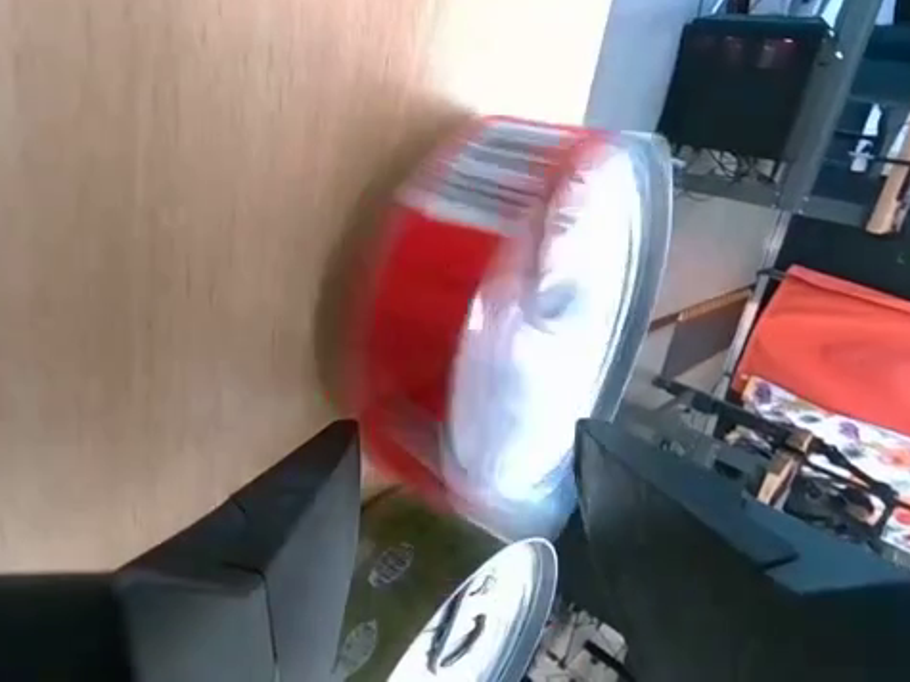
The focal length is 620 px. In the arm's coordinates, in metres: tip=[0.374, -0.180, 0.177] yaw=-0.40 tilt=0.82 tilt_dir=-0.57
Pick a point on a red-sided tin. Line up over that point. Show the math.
Red-sided tin: at (445, 320)
Going straight down, the gripper lands at: (452, 429)
Error right in the image ~ 0.001 m
Error up in the image ~ 0.020 m
Image right, in the arm's axes = (cos(yaw), sin(yaw)) = (cos(-0.40), sin(-0.40)) = (0.921, -0.389)
Image up, in the arm's axes = (-sin(yaw), cos(yaw)) = (0.389, 0.921)
Move = error right * image right + error up * image up = 0.001 * (0.921, -0.389) + 0.020 * (0.389, 0.921) = (0.009, 0.018) m
Target = tip + move = (0.374, -0.180) + (0.009, 0.018) = (0.383, -0.162) m
Length of the move = sqrt(0.009**2 + 0.018**2) = 0.02012 m
Lined up to begin with (within 0.02 m)? 0.02012 >= 0.02, so no
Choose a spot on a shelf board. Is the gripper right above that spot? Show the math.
Shelf board: at (81, 221)
Going straight down, the gripper lands at: (452, 429)
Error right in the image ~ -0.042 m
Error up in the image ~ 0.041 m
Image right, in the arm's axes = (cos(yaw), sin(yaw)) = (cos(-0.40), sin(-0.40)) = (0.921, -0.389)
Image up, in the arm's axes = (-sin(yaw), cos(yaw)) = (0.389, 0.921)
Move = error right * image right + error up * image up = -0.042 * (0.921, -0.389) + 0.041 * (0.389, 0.921) = (-0.023, 0.054) m
Target = tip + move = (0.374, -0.180) + (-0.023, 0.054) = (0.351, -0.126) m
Length of the move = sqrt((-0.023)**2 + 0.054**2) = 0.059 m
Lined up (within 0.02 m)? 0.059 >= 0.02, so no
